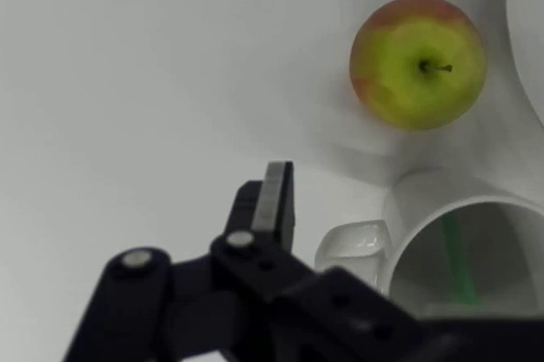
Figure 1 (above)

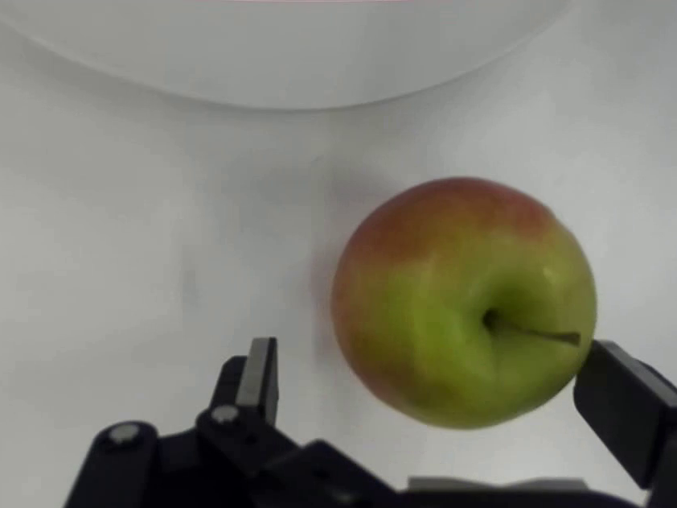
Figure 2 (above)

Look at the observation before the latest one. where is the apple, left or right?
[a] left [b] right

[b] right

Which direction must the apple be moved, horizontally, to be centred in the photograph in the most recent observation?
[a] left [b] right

[a] left

